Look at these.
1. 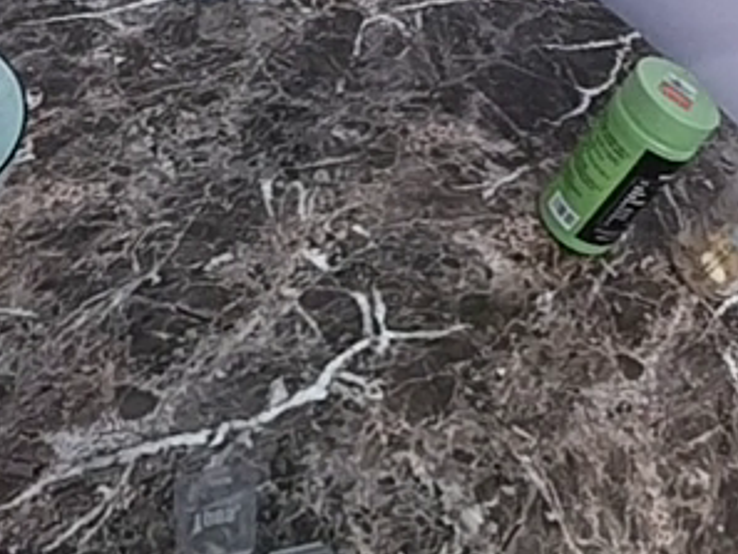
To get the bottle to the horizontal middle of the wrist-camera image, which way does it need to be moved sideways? Left
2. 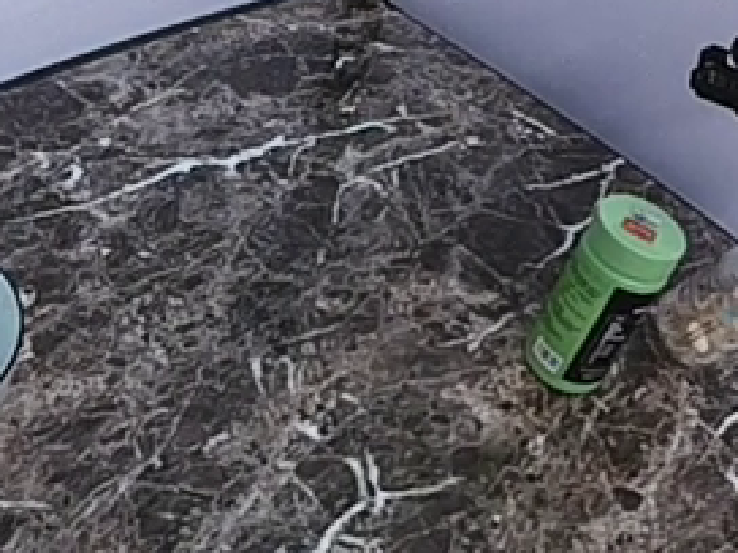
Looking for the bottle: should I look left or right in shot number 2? Right
